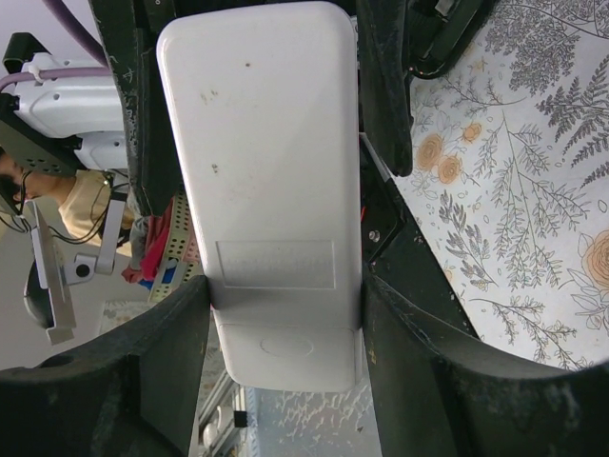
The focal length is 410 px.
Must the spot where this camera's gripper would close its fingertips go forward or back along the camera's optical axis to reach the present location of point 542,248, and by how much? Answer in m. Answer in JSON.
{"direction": "forward", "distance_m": 0.149}

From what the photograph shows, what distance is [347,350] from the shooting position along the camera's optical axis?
146 mm

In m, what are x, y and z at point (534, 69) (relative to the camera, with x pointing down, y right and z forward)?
(-0.128, 0.185, 0.337)

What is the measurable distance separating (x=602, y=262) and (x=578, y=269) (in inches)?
0.61

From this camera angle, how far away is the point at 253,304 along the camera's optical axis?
5.54 inches

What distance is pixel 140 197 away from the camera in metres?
0.133

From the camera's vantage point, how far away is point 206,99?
0.115 meters

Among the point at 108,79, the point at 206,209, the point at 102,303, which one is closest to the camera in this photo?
the point at 206,209

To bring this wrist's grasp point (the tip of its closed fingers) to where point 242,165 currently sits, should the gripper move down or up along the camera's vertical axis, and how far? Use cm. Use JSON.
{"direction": "up", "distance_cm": 3.9}

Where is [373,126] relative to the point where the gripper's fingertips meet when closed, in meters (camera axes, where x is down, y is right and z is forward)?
(-0.057, 0.032, 0.002)

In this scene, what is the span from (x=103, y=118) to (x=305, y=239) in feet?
1.002

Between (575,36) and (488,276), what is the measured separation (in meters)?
0.190

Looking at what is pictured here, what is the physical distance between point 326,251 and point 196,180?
46 mm

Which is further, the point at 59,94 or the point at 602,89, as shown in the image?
the point at 59,94

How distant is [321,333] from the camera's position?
143 millimetres

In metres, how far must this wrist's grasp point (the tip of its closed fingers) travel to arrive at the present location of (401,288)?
0.301

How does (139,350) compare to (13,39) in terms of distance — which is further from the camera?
(13,39)

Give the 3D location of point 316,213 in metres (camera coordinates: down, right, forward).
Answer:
(-0.004, 0.003, 0.126)

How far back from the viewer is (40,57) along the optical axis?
1.169 ft

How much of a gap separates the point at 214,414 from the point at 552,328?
2.481 feet

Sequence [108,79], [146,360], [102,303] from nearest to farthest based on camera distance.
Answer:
[146,360] < [108,79] < [102,303]

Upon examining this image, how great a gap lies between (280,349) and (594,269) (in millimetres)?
224

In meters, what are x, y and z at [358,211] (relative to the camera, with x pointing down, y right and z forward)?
(-0.005, 0.016, 0.128)

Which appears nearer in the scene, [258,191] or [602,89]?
[258,191]

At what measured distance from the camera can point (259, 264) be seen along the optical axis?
0.135 metres

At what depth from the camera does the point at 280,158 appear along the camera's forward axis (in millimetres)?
120

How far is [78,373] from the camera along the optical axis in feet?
0.193
